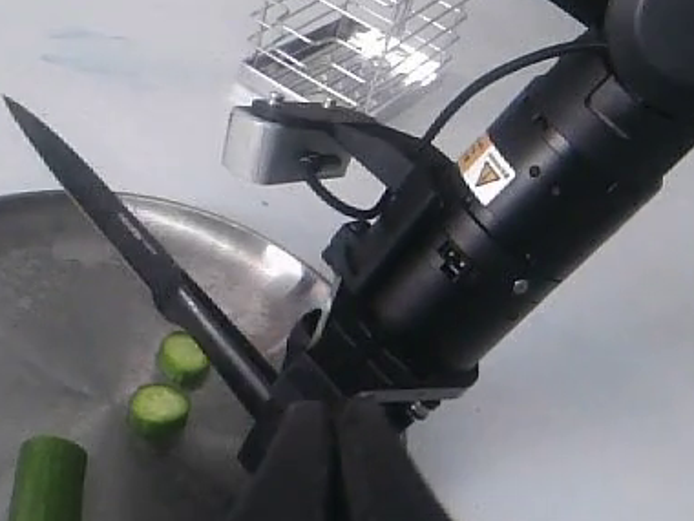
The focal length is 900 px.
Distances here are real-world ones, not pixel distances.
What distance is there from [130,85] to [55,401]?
0.919ft

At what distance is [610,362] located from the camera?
19.93 inches

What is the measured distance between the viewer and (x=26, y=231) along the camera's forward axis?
0.436 meters

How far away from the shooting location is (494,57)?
817 millimetres

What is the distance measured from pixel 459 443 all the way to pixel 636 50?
0.215 m

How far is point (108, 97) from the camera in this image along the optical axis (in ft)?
1.858

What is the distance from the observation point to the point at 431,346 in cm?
31.6

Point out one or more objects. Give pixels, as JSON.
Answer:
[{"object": "knife", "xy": [136, 255]}]

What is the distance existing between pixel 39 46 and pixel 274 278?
259 millimetres

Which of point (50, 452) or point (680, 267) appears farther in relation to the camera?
point (680, 267)

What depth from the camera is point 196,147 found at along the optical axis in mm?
553

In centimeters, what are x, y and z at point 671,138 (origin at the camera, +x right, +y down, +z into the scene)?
(10.2, -3.9, 28.8)

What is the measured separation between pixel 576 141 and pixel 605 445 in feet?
0.711

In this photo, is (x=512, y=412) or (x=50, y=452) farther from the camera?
(x=512, y=412)

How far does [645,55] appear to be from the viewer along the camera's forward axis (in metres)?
0.272

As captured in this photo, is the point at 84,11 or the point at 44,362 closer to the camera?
the point at 44,362

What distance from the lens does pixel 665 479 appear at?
447mm

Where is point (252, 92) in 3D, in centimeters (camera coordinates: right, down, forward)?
(-6.6, -11.9, 62.8)
